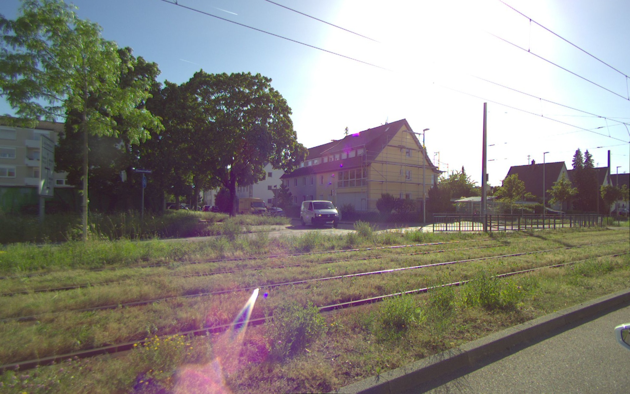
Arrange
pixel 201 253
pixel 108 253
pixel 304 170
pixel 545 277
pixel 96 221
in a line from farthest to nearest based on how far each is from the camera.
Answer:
pixel 304 170 → pixel 96 221 → pixel 201 253 → pixel 108 253 → pixel 545 277

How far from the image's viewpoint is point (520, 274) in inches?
234

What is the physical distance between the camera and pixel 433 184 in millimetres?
39195

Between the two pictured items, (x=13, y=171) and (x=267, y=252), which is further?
(x=13, y=171)

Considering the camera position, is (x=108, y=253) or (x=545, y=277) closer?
(x=545, y=277)

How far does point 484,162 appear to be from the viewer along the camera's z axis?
31.9 meters

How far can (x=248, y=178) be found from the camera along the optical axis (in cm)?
2369

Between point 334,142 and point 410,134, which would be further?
point 334,142

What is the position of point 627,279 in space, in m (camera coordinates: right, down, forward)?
(5.67, 1.41, 5.92)

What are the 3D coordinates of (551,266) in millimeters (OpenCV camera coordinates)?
(5116, 1398, 7064)

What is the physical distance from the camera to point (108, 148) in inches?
905

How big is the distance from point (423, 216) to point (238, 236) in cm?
2388

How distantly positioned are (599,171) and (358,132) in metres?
57.7

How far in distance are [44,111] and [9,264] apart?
3.77 m

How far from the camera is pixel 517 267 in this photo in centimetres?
744

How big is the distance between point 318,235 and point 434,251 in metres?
3.96

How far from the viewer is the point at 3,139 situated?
163 ft

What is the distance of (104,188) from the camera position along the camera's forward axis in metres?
24.1

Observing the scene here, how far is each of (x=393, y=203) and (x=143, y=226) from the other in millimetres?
21856

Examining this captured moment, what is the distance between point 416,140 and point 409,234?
30256mm

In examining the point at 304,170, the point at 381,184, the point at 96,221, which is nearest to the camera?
the point at 96,221

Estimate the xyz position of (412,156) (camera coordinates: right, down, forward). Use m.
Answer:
(12.06, -5.17, 40.97)

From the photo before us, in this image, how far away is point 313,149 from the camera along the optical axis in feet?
181
